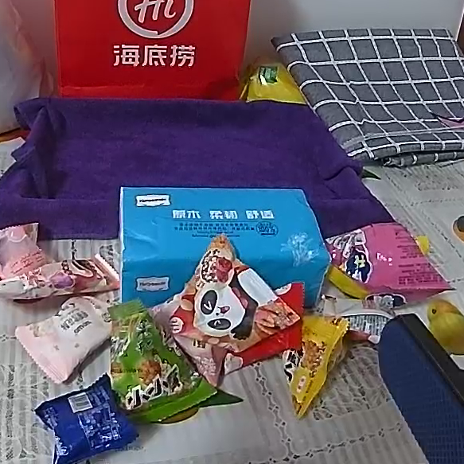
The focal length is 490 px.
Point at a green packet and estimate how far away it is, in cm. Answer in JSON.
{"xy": [156, 381], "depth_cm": 27.3}
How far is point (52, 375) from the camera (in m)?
0.298
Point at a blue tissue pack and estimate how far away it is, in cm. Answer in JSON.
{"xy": [169, 227], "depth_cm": 35.3}
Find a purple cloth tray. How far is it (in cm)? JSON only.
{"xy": [86, 147], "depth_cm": 53.8}
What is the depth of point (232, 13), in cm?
54.1
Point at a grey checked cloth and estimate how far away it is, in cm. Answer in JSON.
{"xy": [399, 97], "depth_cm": 63.4}
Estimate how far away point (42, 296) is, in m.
0.362
